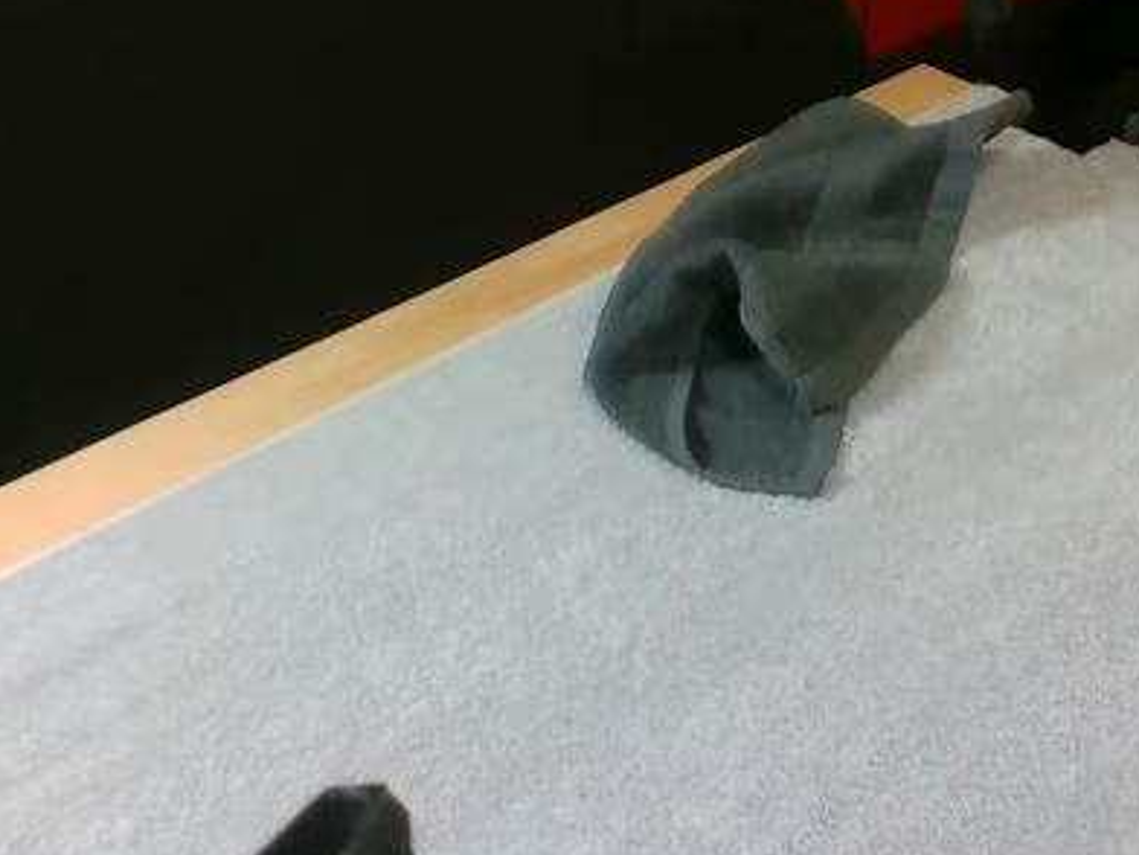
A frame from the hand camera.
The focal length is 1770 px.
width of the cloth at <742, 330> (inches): 4
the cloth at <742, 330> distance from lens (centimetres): 71
